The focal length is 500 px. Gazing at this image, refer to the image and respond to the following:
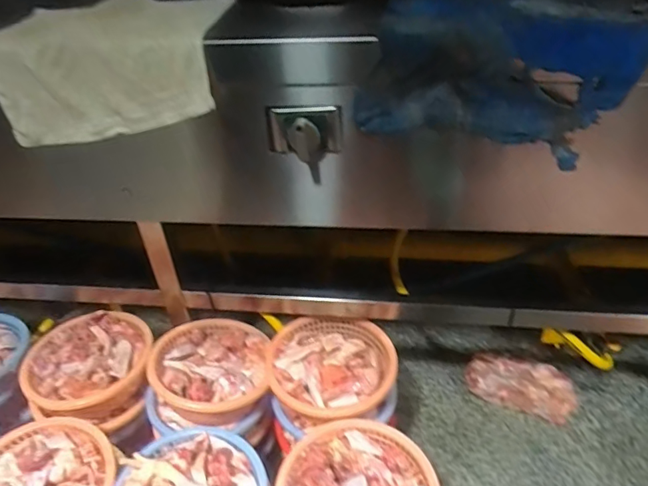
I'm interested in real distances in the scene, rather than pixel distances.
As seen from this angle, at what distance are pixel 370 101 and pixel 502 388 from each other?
0.687 meters

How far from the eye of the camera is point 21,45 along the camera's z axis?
1.978 feet

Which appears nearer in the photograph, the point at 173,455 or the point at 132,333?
the point at 173,455

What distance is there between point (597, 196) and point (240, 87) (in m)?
1.668

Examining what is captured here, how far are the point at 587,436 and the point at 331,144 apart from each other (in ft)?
2.546

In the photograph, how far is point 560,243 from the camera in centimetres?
111.6

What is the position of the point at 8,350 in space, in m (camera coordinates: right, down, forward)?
(-0.567, 0.193, 0.902)

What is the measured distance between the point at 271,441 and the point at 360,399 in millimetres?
258

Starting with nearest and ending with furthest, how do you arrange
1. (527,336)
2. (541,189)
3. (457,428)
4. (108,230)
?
(457,428)
(527,336)
(108,230)
(541,189)

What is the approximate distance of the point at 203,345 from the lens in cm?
87.8

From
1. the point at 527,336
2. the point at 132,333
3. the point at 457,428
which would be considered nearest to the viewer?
the point at 132,333

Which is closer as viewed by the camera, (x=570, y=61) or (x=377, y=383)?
(x=570, y=61)

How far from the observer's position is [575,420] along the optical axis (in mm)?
982

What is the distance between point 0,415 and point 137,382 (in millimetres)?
274

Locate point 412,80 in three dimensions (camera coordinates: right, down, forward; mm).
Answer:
(100, -183, 567)

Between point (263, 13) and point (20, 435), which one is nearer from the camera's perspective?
point (263, 13)

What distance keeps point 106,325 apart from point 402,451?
565mm

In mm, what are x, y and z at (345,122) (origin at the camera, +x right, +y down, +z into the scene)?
(28, -157, 655)

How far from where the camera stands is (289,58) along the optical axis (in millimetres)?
611

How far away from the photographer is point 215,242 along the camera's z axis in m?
1.157

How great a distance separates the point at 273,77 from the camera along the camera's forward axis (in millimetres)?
641

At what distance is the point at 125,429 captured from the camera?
0.885m

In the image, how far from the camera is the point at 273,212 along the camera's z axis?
3.566 feet
